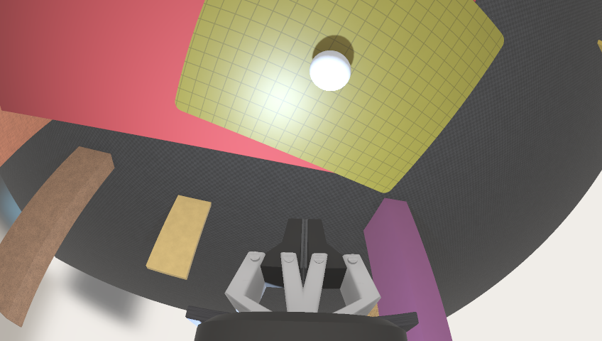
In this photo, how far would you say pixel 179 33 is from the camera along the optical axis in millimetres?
293

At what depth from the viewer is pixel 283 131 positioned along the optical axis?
40.1 centimetres

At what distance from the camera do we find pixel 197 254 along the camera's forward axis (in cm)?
223.9

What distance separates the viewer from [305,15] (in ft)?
0.935

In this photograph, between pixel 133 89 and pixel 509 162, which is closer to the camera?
pixel 133 89

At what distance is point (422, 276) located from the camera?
1201mm

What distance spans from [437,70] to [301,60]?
0.721 ft

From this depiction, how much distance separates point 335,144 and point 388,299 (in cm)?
133.3

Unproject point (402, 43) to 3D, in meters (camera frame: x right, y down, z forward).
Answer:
(0.150, -0.188, 0.303)

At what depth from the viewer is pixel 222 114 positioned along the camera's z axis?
0.379m

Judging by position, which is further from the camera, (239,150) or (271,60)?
(239,150)

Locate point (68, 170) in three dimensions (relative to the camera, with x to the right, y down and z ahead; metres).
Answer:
(-1.717, -0.003, 1.200)

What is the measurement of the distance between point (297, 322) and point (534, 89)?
6.801 ft

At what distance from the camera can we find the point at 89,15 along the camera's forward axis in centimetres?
24.4

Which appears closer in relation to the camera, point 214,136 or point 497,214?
point 214,136

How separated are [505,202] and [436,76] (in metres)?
2.372

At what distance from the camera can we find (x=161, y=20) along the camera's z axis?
276 mm

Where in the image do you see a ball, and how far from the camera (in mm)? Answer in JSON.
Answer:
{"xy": [330, 70], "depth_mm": 283}
